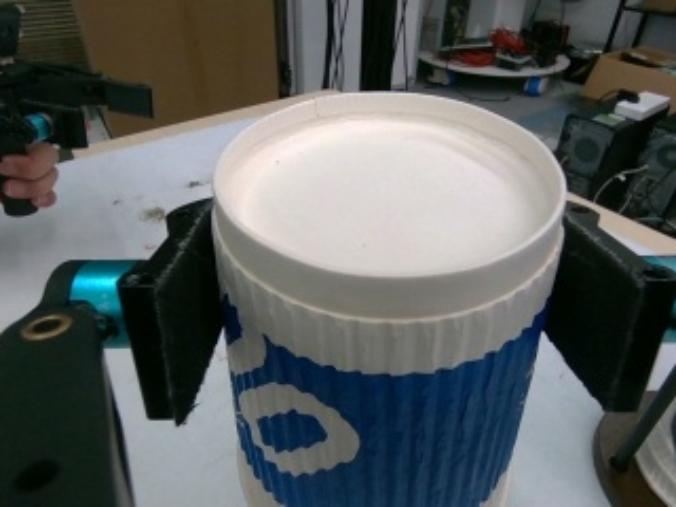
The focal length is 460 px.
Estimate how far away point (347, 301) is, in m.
0.065
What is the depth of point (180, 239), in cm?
8.4
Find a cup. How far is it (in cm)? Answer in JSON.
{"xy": [389, 317], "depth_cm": 6.5}
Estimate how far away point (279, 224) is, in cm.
7.5
